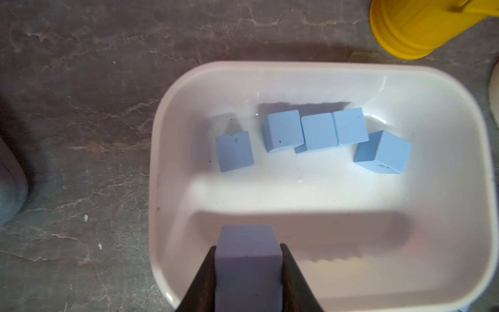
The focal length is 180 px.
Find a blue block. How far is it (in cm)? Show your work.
Location: (234, 153)
Edges: (231, 134), (237, 168)
Span in the image = sqrt((237 - 231)^2 + (168 - 134)^2) = 35 px
Physical span: about 2.8 cm
Depth = focal length * physical span / span in the image = 180 * 2.8 / 35 = 14.4 cm
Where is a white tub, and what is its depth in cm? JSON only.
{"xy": [390, 241], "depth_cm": 18.0}
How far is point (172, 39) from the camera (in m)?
0.19
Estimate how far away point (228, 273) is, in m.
0.07
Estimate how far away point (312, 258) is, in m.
0.17
